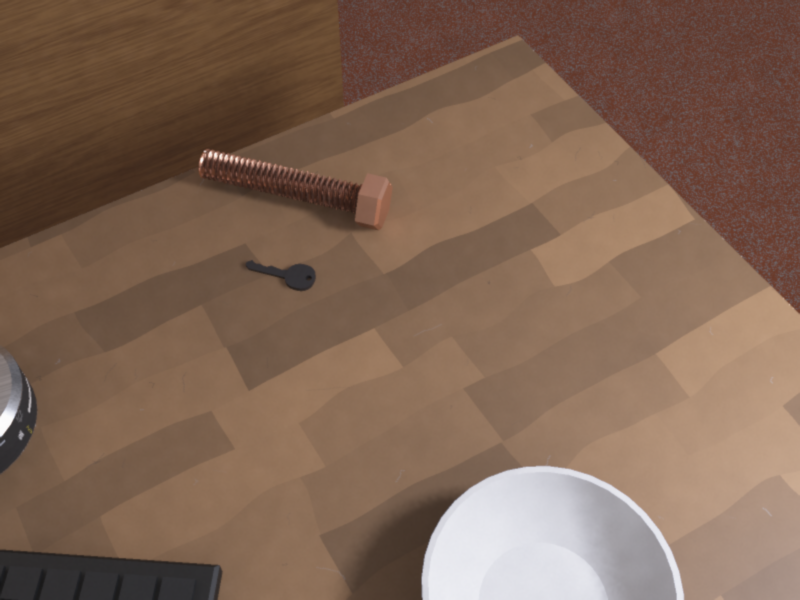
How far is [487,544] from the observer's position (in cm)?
48.0

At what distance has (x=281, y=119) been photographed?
1.121 m

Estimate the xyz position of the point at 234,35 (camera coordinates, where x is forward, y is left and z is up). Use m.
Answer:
(0.994, 0.174, 0.278)

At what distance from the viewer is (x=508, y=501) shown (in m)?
0.482

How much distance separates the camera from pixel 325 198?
0.600 meters

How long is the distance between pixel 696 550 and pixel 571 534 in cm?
6.6

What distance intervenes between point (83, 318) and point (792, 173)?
5.192 ft

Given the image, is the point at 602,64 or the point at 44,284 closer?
the point at 44,284

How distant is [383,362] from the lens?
0.552 meters

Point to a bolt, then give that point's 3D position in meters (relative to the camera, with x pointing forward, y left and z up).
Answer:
(302, 186), at (0.599, 0.062, 0.072)

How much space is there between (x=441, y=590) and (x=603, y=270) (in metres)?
0.234

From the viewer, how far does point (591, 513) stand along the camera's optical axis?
480 mm

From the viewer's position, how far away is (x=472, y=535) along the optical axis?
476 mm

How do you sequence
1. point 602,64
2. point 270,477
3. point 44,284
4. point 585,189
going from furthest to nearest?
point 602,64 > point 585,189 > point 44,284 > point 270,477

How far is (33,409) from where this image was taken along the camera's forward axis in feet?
1.709

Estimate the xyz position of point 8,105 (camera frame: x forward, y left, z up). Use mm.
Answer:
(911, 377, 187)

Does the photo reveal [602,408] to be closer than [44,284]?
Yes

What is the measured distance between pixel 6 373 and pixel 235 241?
0.532 feet
